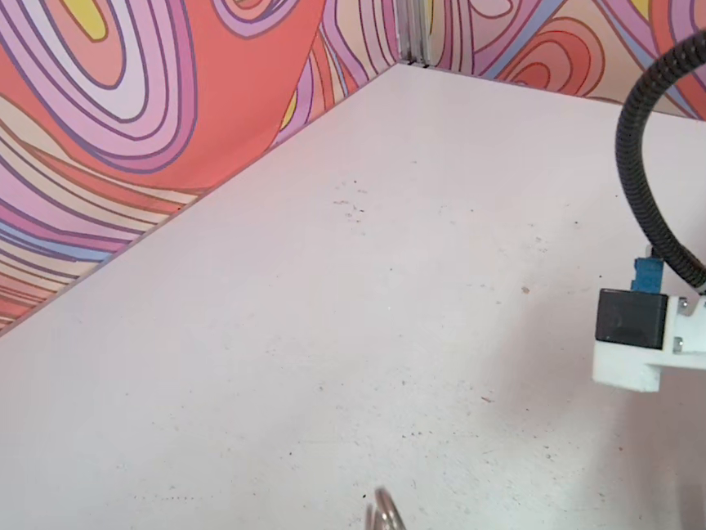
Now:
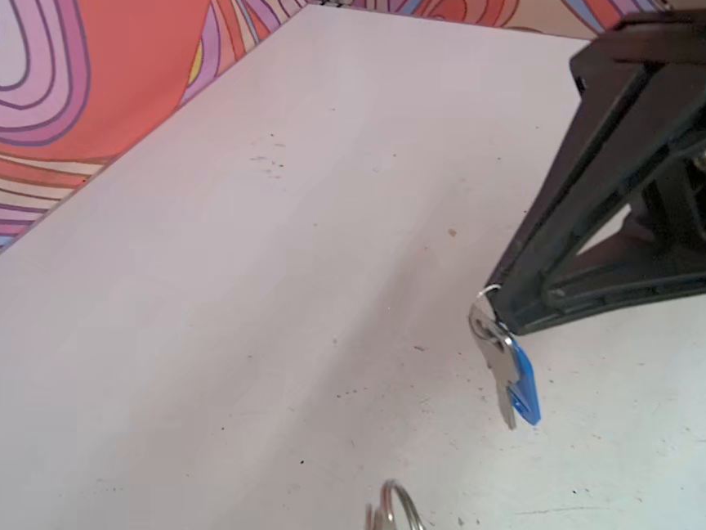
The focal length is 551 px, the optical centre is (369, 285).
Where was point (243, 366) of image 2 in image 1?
[313, 396]
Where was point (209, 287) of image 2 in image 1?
[287, 318]
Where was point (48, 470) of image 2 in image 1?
[127, 472]
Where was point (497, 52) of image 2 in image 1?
[579, 121]
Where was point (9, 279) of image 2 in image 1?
[106, 291]
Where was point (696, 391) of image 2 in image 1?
out of view
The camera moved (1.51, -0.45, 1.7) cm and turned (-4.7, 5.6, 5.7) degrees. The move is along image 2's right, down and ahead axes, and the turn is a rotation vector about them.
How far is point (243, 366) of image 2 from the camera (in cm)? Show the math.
In image 1: (313, 396)
Lens distortion: small, but non-square pixels can throw off triangulation
Depth by eye ≈ 39.9 cm
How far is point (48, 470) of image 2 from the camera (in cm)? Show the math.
In image 1: (127, 472)
Lens distortion: small, but non-square pixels can throw off triangulation
Depth by eye ≈ 36.8 cm
